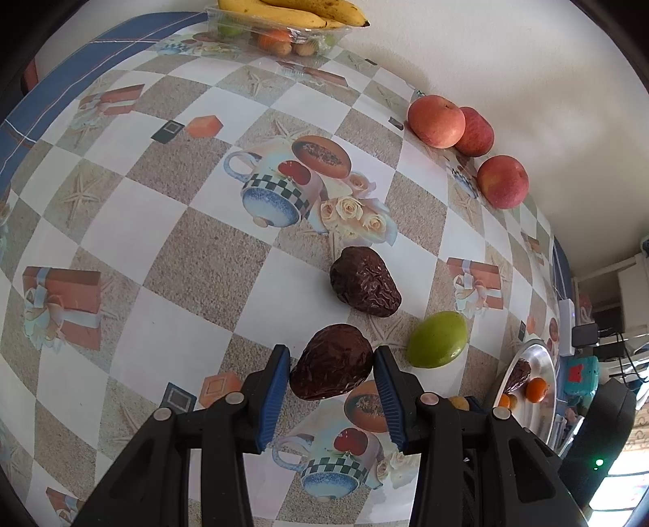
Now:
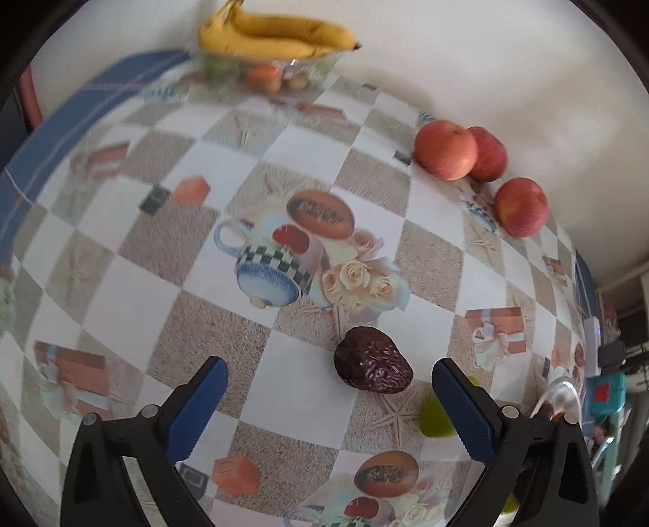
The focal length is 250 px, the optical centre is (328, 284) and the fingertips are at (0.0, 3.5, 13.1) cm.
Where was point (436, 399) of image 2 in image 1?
[420, 333]
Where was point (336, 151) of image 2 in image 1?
[338, 108]
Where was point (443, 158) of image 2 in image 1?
[433, 127]
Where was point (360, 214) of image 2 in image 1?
[357, 160]
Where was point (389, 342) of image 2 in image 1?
[381, 261]
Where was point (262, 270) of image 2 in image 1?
[267, 195]
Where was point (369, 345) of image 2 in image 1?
[364, 258]
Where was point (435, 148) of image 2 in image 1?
[427, 118]
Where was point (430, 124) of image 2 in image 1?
[425, 97]
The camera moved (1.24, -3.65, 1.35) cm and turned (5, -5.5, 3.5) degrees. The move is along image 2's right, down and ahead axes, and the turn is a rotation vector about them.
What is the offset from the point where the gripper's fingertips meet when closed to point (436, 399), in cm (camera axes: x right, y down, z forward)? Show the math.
Same point in image 1: (420, 333)
Lens distortion: too large to triangulate
Estimated depth ≈ 14.4 cm
Right of the camera ≈ 7.3 cm
Down from the camera ≈ 7.7 cm
Offset = (right, down, depth) − fingertips = (7.3, 7.7, 14.4) − (0.0, 3.5, 13.1) = (7.3, 4.2, 1.3) cm
Between the fingers? no
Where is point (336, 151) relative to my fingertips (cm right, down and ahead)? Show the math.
Same point in image 1: (338, 108)
Lens distortion: too large to triangulate
Estimated depth ≈ 20.8 cm
Right of the camera ≈ 0.8 cm
Down from the camera ≈ -12.4 cm
Offset = (right, down, depth) − fingertips = (0.8, -12.4, 20.8) − (0.0, 3.5, 13.1) = (0.8, -15.9, 7.7) cm
Between the fingers? no
